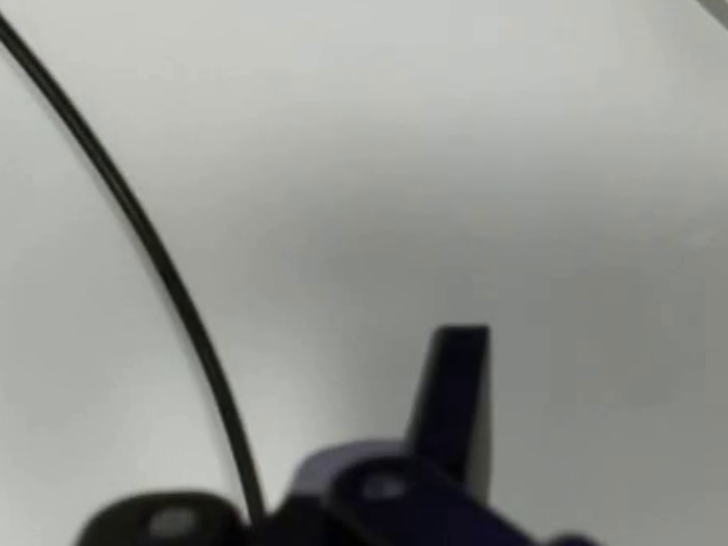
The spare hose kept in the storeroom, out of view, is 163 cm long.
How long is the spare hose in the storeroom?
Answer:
163 cm
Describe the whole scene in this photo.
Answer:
A dark cable curves down the left side over a smooth, pale grey surface. Dark mechanical parts, which look like part of a gripper, stick up from the bottom edge, and the rest of the surface is mostly empty.
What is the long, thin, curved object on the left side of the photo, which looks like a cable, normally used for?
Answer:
A cable is normally used to carry electrical power or signals.
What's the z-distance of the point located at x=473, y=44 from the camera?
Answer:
14.2 inches.
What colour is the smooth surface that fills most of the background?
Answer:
The surface is pale grey or off-white.
